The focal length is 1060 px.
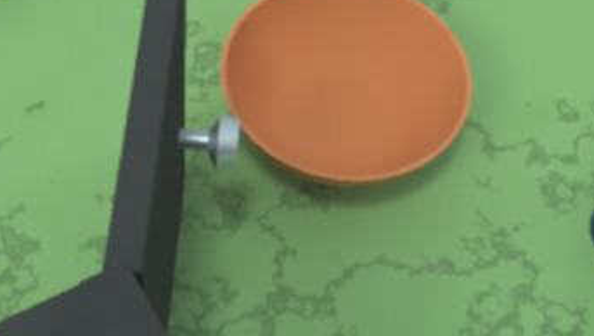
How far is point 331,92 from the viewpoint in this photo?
64.4cm

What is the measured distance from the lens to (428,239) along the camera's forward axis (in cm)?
60.1

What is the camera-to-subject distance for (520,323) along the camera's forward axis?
579 millimetres

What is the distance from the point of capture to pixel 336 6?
64.4 cm

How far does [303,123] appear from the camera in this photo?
0.630m

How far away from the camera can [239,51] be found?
2.017 feet

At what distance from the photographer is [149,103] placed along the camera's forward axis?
0.401 metres

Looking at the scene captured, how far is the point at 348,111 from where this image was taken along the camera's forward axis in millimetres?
637

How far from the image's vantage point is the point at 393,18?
641 mm
